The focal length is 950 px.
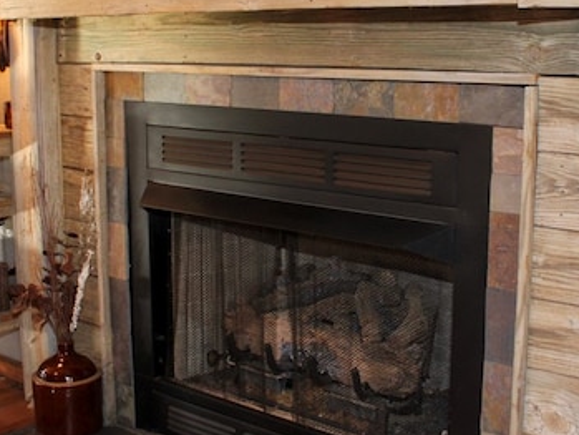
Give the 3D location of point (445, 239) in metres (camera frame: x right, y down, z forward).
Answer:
(0.33, 0.05, 2.01)

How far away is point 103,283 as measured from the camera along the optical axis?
2.78 m

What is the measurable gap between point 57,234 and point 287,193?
0.93 metres

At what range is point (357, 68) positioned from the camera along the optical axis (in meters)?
2.08

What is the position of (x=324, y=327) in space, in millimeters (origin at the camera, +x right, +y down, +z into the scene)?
(89, 279, 2414)

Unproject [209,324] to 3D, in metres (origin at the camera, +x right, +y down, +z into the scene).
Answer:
(-0.22, 0.30, 2.68)

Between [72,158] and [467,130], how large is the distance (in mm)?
1332

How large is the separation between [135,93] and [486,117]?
1086mm

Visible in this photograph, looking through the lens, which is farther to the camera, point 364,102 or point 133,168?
point 133,168

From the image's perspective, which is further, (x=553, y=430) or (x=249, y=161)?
(x=249, y=161)

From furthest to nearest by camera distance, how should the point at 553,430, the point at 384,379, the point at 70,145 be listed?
the point at 70,145 > the point at 384,379 > the point at 553,430

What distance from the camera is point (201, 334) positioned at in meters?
2.71

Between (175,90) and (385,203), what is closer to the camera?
(385,203)

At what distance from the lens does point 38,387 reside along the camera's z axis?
2.76 metres

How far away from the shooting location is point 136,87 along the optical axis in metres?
2.60

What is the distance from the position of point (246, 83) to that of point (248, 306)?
1.99ft

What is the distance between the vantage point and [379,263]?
2264mm

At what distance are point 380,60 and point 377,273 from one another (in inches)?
20.8

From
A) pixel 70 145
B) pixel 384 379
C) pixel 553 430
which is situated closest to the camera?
pixel 553 430

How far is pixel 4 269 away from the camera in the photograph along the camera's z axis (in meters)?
3.04

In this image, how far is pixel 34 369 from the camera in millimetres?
3035

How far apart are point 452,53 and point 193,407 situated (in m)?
1.29

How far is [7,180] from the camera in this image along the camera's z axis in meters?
3.21
